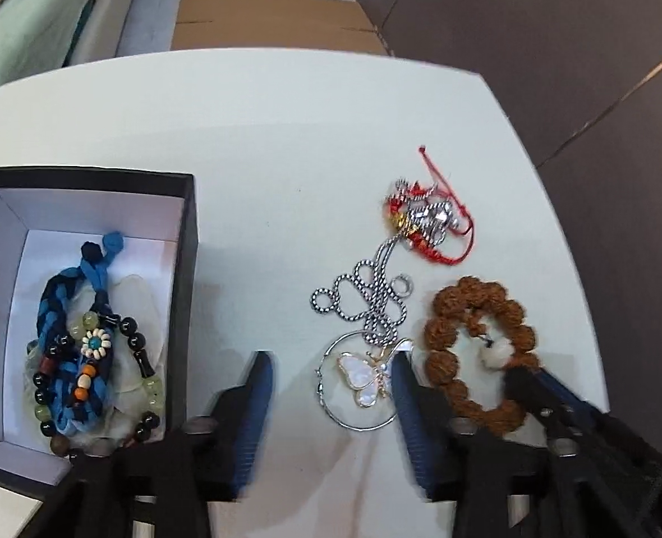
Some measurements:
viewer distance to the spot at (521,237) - 8.7 in.
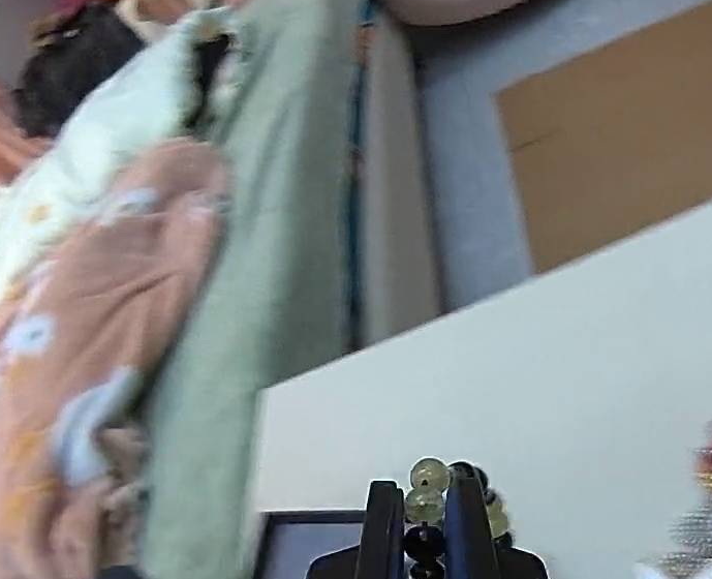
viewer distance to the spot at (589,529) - 10.0 in.
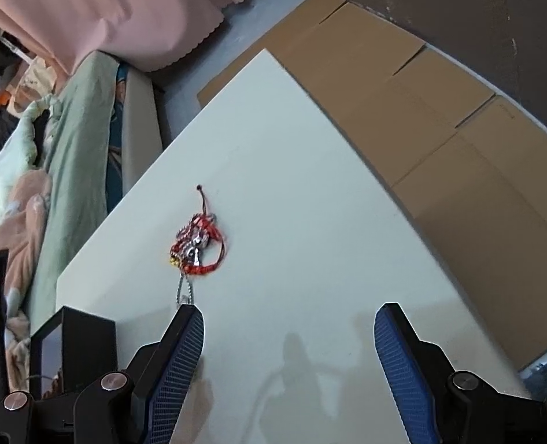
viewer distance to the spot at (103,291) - 13.8 in.
